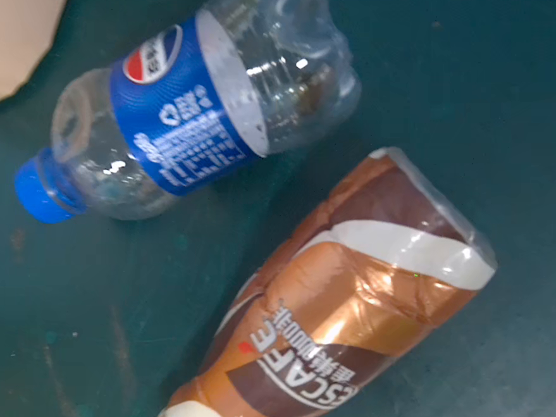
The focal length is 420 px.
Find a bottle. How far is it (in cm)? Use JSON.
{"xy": [240, 85], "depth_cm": 15.0}
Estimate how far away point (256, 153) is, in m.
0.17
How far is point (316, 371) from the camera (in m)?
0.14
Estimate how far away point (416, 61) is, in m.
0.18
